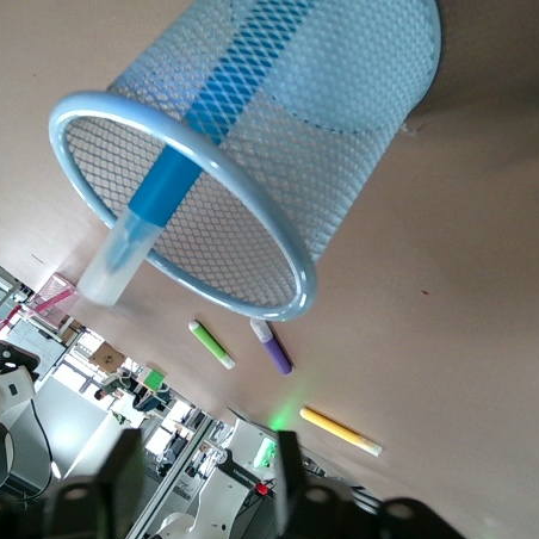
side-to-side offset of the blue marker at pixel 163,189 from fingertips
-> 11 mm left
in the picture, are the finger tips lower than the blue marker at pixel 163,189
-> yes
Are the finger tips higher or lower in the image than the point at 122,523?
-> higher
